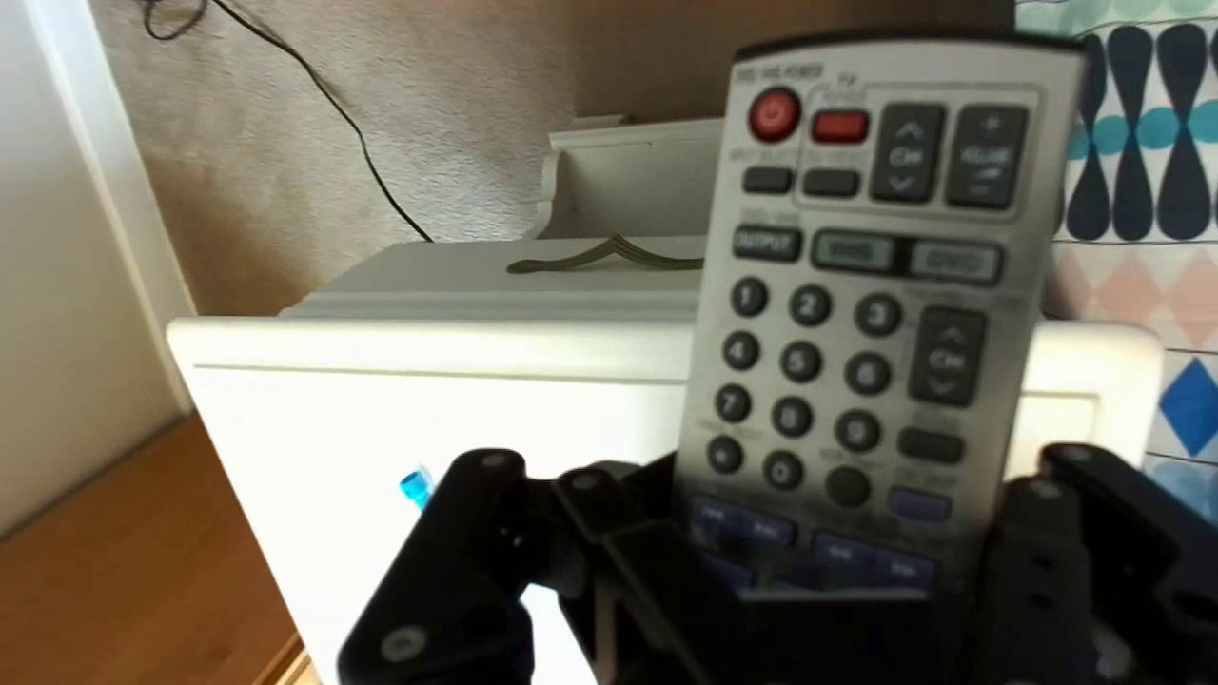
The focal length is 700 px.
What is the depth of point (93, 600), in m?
0.896
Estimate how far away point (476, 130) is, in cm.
102.4
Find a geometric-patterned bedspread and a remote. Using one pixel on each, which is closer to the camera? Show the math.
Geometric-patterned bedspread: at (1135, 239), depth ≈ 30.5 cm
Remote: at (898, 131), depth ≈ 9.7 cm
Compare the depths: 9.7 < 30.5
Closer: remote
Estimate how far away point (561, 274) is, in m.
0.407
